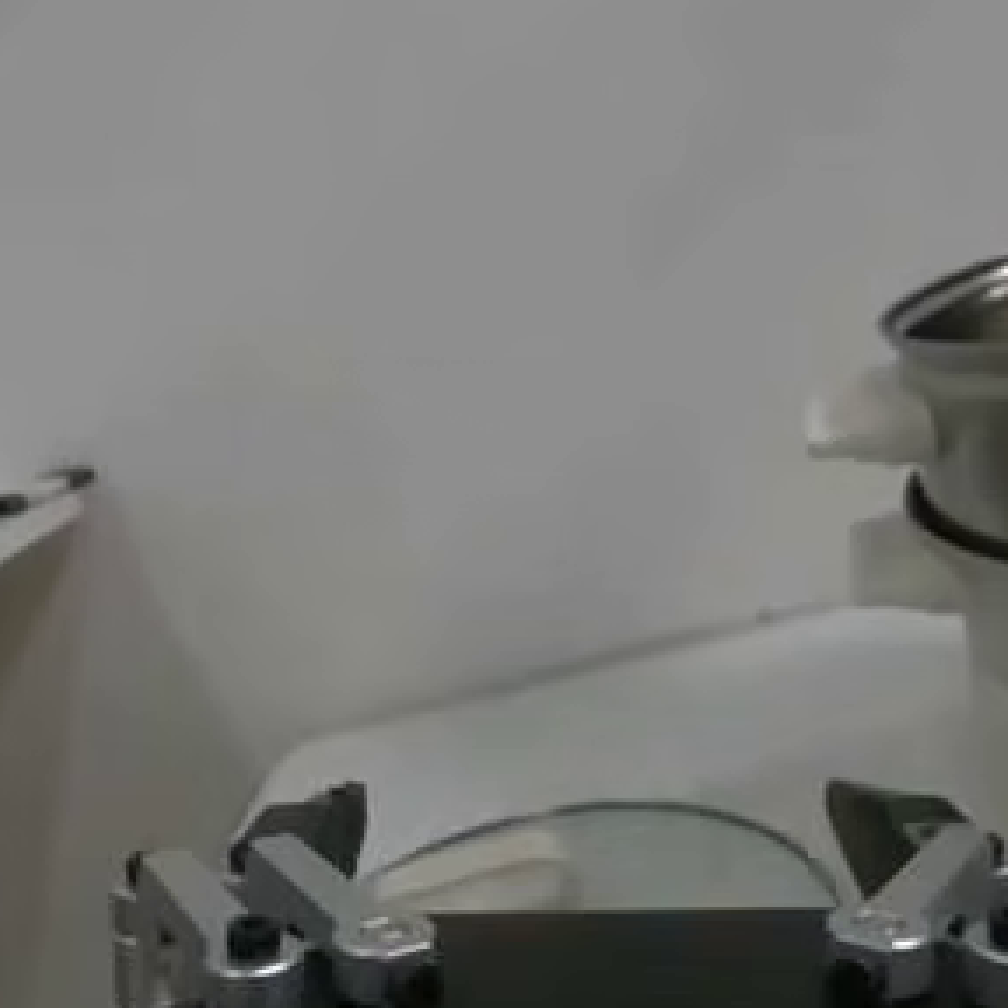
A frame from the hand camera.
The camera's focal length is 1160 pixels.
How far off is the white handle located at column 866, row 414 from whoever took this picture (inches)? 16 inches
